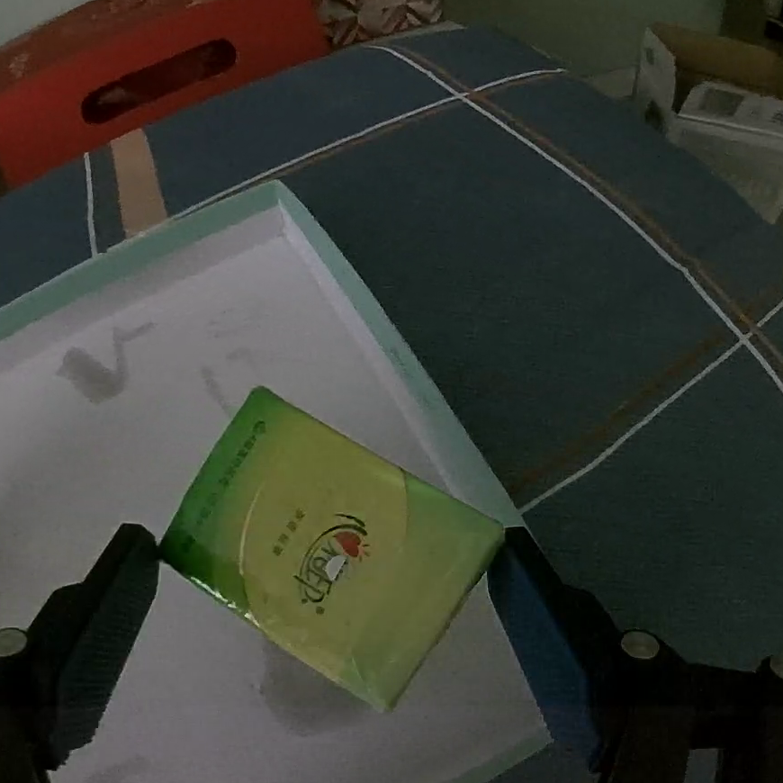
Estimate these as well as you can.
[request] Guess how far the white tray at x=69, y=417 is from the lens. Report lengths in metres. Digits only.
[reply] 0.220
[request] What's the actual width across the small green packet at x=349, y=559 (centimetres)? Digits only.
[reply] 4.4
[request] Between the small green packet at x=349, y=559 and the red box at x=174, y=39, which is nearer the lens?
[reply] small green packet
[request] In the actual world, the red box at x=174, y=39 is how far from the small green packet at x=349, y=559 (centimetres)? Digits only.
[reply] 48.2
